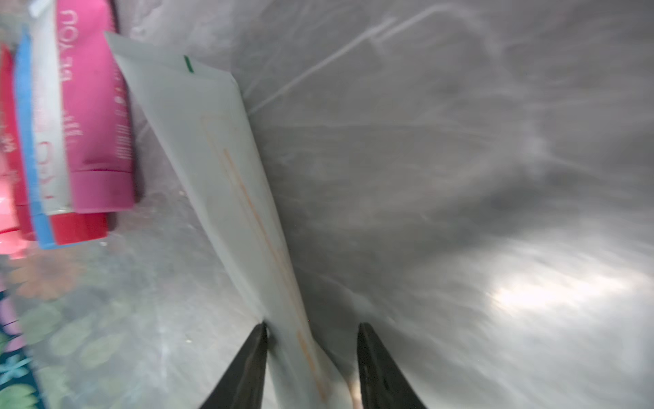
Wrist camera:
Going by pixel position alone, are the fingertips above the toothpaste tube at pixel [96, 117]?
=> No.
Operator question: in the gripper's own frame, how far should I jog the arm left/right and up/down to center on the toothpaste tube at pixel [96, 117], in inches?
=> The gripper should go 5.1 inches to the left and 2.8 inches up.
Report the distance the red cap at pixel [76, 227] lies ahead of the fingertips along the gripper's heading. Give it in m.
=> I'd say 0.064 metres.
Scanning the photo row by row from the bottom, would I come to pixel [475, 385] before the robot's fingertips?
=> Yes.
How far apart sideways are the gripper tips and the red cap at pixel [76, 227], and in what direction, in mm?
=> It comes to 158 millimetres to the left.
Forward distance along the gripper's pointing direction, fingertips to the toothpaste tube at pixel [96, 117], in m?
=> 0.078 metres from the fingertips.
